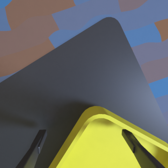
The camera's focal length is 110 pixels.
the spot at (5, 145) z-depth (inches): 5.3
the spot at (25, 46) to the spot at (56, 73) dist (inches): 1.8
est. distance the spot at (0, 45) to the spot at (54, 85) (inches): 2.9
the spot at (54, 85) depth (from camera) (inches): 5.1
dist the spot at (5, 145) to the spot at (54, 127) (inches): 2.7
